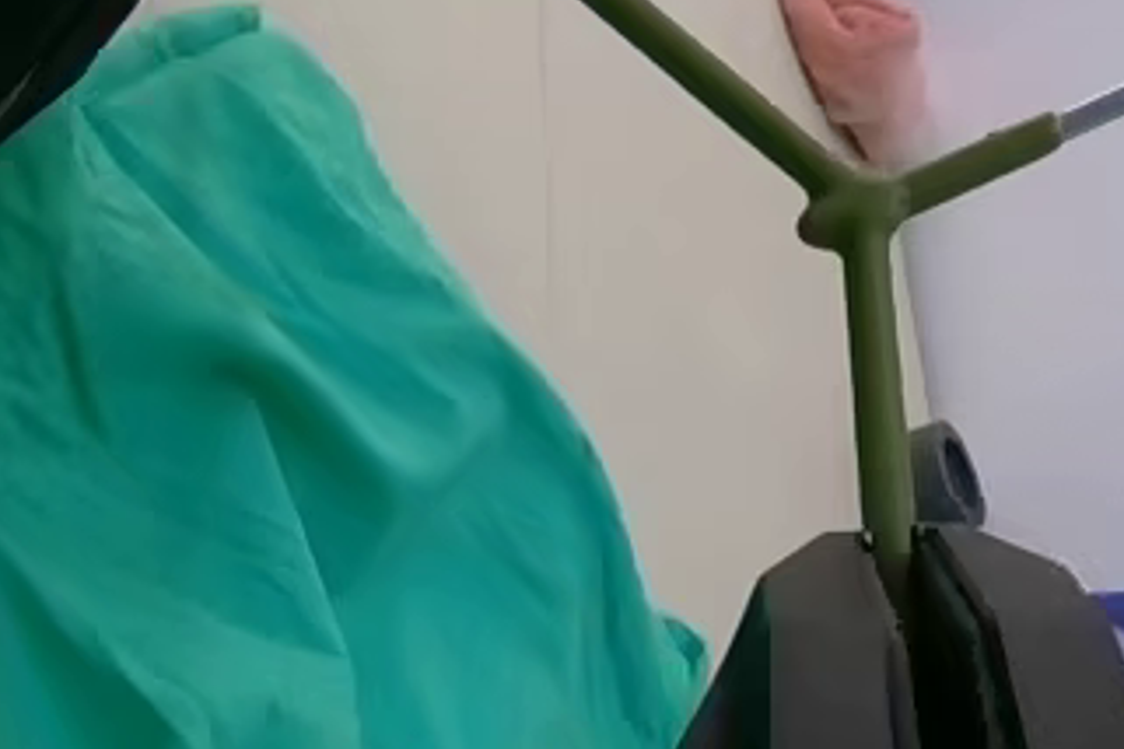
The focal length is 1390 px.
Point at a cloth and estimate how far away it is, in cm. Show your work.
Position in the image: (852, 36)
Edges: (809, 82), (918, 28)
Apparent span = √((918 - 809)² + (82 - 28)²) = 122 px
Actual span ≈ 6.9 cm
Distance from the camera = focal length · actual span / apparent span = 1390 · 6.9 / 122 = 78.6 cm
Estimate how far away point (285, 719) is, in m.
0.249
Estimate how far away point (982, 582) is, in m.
0.084
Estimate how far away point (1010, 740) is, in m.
0.072
